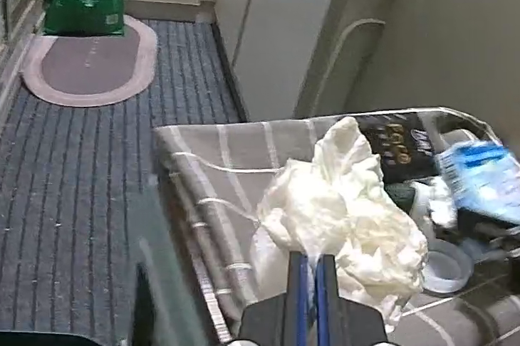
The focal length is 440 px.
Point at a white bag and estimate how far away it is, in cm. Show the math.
Position in the image: (320, 206)
Edge pixels: (263, 196), (425, 238)
Apparent size = sqrt((425 - 263)^2 + (238 - 196)^2) = 167 px
Physical size: about 5.6 cm
Distance = focal length * physical size / apparent size = 440 * 5.6 / 167 = 14.8 cm
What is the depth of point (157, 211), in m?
0.27
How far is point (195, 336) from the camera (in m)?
0.21
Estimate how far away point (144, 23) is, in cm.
138.0
